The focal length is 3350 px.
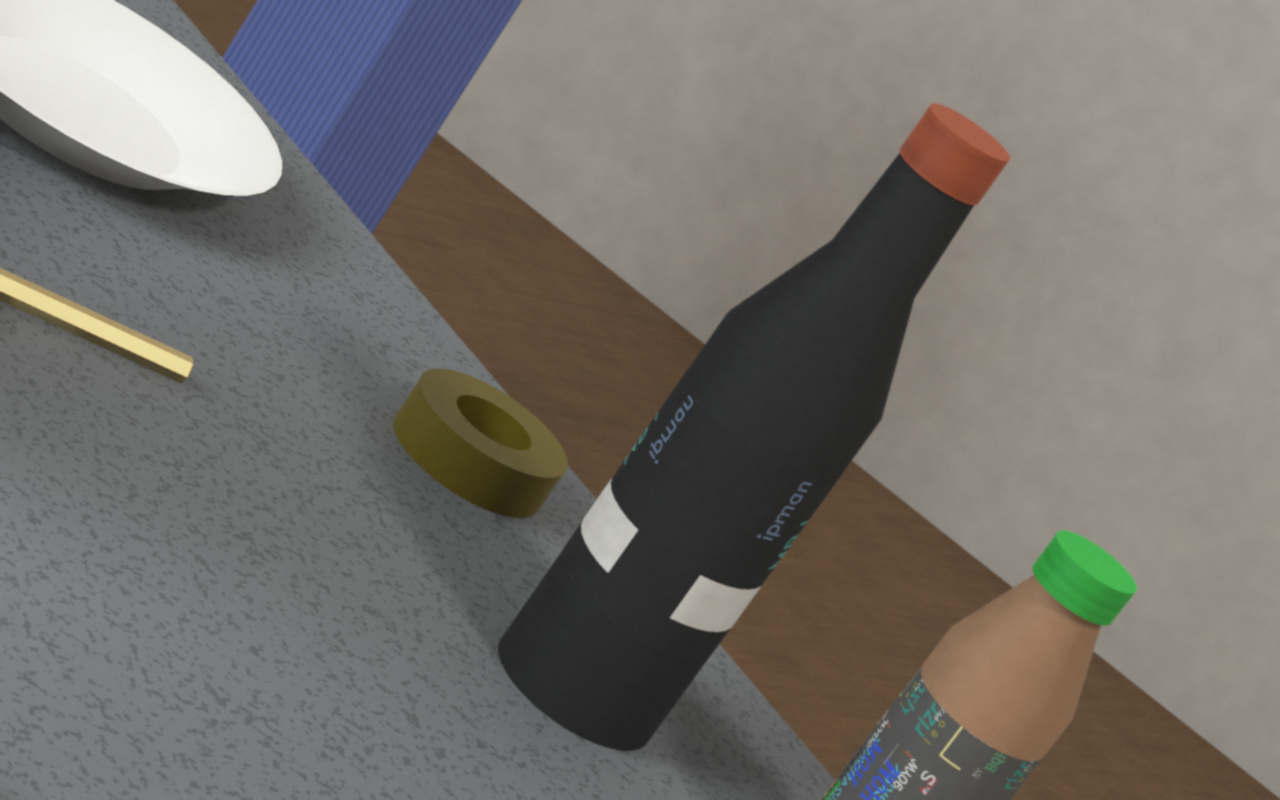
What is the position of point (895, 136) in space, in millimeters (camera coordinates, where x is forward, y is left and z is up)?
(4112, -314, 324)

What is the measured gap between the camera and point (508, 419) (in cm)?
122.9

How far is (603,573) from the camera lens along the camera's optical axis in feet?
3.516

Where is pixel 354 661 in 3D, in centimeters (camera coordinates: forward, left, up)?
(103.9, 8.9, -8.1)

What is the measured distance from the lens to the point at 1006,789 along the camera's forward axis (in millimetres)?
1038

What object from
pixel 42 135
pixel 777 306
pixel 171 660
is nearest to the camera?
pixel 171 660

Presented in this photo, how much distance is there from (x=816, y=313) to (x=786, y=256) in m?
3.150

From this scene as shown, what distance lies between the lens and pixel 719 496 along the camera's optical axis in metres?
1.053

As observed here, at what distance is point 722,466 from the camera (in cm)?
105.0

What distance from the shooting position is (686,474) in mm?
1056

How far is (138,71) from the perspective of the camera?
1.331 m

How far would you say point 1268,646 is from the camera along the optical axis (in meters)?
4.041

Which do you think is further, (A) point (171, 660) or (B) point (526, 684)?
(B) point (526, 684)

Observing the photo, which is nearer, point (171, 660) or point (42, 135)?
point (171, 660)

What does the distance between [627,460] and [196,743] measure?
0.199 m

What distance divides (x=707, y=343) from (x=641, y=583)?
7.9cm

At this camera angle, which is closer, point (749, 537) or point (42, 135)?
point (749, 537)

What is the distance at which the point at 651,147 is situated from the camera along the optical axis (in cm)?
422.7

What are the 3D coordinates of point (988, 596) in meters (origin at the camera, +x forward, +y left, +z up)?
(4.065, -0.424, -0.239)

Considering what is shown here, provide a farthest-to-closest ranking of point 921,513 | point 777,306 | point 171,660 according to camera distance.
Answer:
point 921,513
point 777,306
point 171,660

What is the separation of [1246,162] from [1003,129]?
0.298 metres

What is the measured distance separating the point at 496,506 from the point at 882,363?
0.655ft

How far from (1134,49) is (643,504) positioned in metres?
3.020
